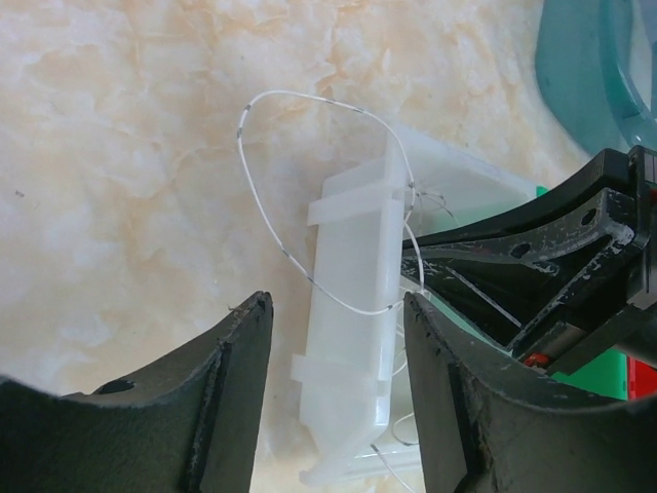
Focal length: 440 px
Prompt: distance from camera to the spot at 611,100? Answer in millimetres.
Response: Roughly 367 mm.

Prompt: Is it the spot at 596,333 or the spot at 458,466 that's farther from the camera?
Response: The spot at 596,333.

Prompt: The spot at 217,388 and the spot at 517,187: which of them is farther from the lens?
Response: The spot at 517,187.

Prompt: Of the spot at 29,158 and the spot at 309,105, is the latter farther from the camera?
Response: Yes.

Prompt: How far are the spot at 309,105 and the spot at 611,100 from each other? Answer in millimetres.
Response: Roughly 268 mm.

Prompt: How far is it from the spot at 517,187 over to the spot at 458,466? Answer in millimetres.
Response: Roughly 216 mm.

